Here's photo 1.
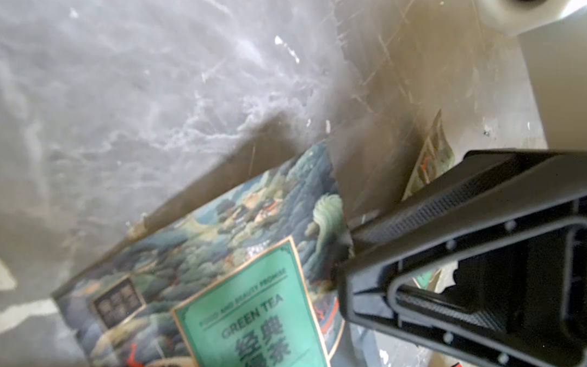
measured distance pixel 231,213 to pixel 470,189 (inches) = 3.4
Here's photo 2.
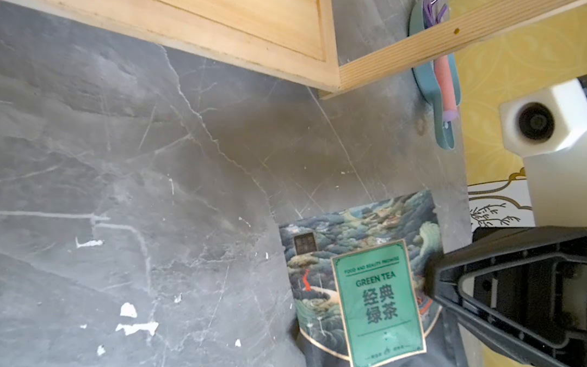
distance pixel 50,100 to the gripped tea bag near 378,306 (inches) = 7.1
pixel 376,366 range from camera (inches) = 6.7
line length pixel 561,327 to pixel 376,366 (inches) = 3.6
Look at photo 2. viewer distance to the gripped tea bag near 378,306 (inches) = 6.7
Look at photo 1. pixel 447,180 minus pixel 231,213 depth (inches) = 1.6
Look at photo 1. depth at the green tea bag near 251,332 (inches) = 4.0
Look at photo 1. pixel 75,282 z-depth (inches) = 2.8
